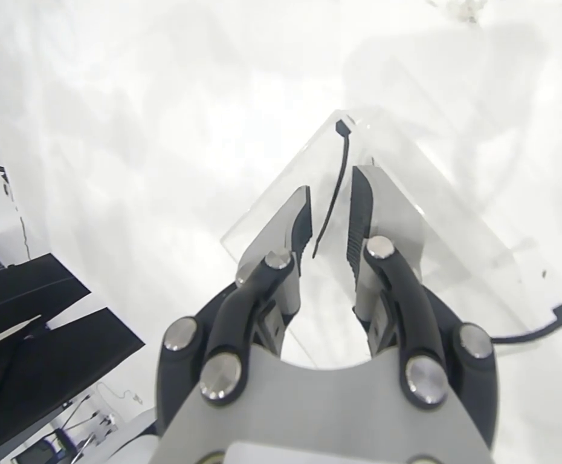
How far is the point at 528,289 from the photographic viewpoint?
0.106 meters

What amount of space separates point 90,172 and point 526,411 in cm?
38.1

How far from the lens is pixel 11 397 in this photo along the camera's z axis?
2.391 feet

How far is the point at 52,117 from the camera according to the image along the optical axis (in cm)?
29.7

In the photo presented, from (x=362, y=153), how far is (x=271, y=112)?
5.7 cm

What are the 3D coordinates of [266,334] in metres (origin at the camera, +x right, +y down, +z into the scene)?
(-0.003, 0.029, 0.087)

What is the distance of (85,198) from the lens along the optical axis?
32.9 centimetres

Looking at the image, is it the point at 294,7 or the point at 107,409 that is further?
the point at 107,409

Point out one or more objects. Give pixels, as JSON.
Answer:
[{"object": "zip tie", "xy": [343, 127]}, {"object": "clear stand", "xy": [435, 201]}]

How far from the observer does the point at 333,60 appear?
4.41 inches

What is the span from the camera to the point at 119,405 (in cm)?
419.0

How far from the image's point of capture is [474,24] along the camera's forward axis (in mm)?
77

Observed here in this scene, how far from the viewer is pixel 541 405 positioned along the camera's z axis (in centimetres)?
12.6

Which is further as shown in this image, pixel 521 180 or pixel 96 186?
pixel 96 186

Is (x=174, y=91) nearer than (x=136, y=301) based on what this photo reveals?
Yes

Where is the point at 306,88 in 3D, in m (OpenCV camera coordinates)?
(0.013, -0.073, 0.126)

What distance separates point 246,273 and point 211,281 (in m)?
0.168

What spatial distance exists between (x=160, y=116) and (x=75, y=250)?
0.291 metres
